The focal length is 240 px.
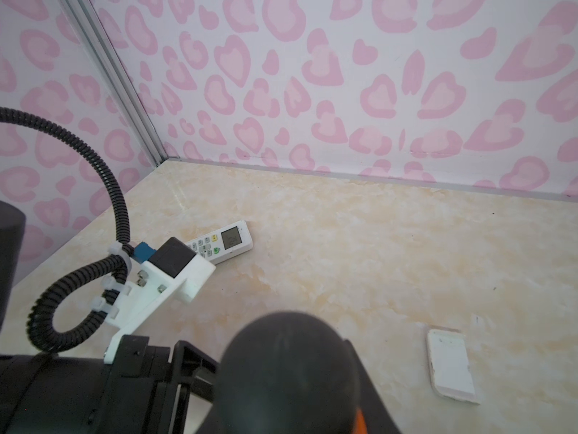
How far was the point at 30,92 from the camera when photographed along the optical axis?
44.4 centimetres

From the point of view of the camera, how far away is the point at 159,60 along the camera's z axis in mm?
501

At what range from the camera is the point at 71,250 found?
1.434 feet

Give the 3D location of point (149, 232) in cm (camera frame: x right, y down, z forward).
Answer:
(-24.9, 2.5, 44.0)

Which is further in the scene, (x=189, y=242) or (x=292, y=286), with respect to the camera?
(x=189, y=242)

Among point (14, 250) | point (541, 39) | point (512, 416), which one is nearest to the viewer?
point (14, 250)

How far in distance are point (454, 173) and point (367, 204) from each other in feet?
0.551

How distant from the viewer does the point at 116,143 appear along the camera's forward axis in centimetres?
58.3

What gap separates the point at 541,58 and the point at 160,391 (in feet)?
1.627

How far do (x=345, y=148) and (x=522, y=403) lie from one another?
15.48 inches

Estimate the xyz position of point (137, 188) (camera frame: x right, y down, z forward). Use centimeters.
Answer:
(-33.4, -5.8, 54.6)

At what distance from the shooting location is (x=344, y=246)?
1.151 ft

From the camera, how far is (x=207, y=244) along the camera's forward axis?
0.371m

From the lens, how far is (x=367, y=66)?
0.372 metres

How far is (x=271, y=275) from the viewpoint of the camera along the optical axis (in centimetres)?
33.6

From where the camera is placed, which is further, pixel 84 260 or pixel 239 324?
pixel 84 260

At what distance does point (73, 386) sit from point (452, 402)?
0.922 ft

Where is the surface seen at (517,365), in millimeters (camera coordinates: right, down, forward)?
(216, 132, 223)

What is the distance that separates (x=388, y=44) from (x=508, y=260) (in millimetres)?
316

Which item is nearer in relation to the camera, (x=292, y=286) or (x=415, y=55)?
(x=292, y=286)

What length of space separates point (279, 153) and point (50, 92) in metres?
0.439

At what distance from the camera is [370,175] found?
0.477m

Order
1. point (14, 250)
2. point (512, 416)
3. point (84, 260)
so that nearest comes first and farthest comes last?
point (14, 250) < point (512, 416) < point (84, 260)
